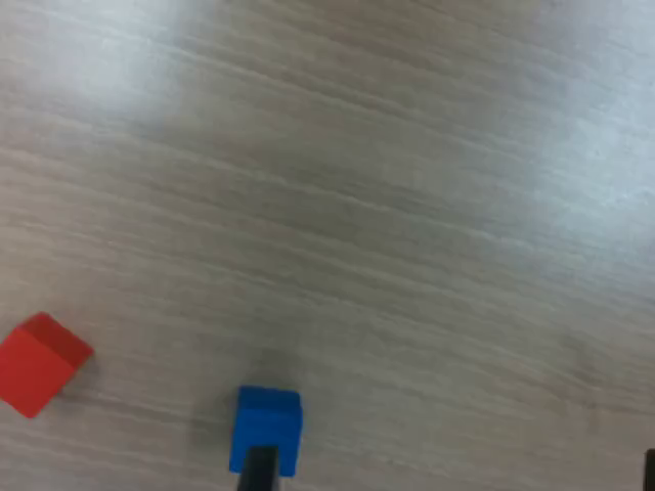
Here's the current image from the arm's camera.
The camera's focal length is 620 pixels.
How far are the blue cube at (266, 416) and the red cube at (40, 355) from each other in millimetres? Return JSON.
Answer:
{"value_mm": 84}
